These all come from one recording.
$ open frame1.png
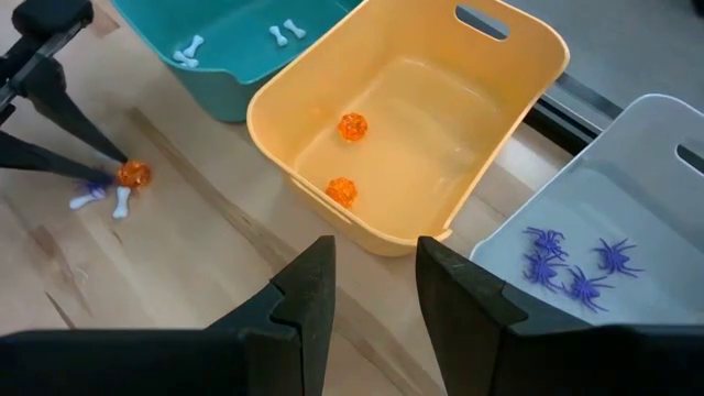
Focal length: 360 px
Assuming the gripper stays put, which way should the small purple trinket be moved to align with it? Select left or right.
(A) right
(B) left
B
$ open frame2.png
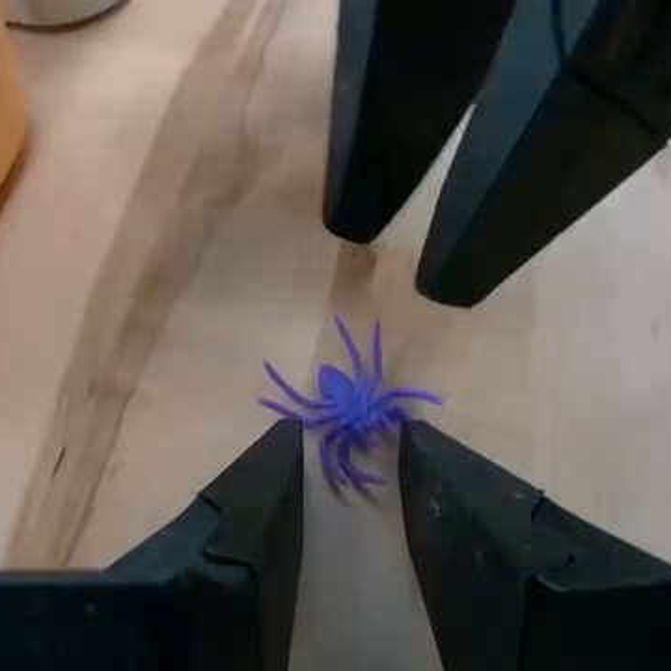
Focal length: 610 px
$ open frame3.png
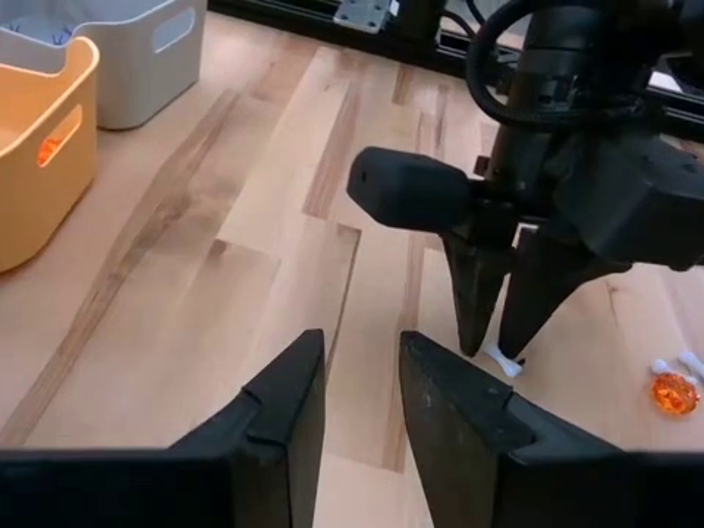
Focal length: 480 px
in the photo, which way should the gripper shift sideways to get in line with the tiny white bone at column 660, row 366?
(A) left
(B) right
B
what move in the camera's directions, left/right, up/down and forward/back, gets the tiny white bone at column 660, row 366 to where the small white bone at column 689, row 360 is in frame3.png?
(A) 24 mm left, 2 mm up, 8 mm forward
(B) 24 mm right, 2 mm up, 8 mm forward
B
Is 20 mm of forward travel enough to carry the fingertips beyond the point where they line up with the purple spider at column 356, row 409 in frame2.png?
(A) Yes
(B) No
A
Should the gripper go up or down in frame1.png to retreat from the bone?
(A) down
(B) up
A
